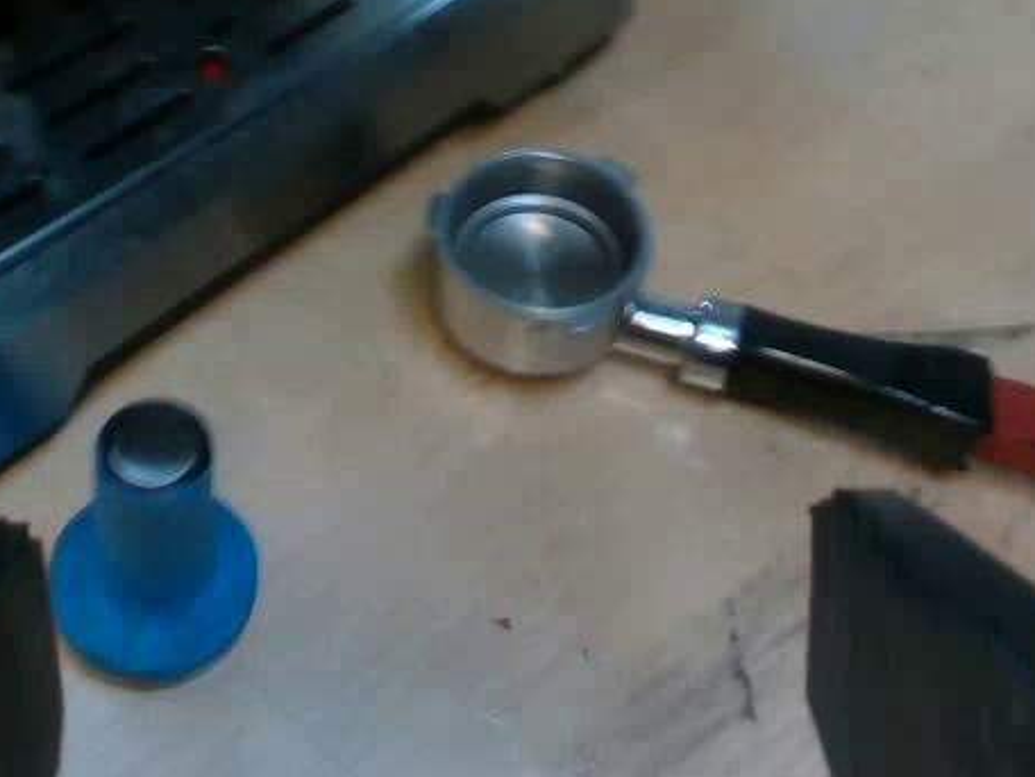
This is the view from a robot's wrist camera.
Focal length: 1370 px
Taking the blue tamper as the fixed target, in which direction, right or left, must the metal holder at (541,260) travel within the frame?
Left.
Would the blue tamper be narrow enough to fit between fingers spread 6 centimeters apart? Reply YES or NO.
YES.
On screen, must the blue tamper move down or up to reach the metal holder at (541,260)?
Up.
